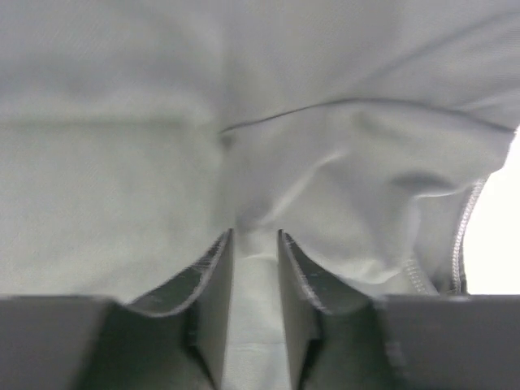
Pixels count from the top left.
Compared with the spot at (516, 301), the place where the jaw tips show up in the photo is higher.
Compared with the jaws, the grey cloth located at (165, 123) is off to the left.
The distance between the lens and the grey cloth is 0.163 meters.
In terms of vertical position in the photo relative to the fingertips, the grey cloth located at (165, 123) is further up.
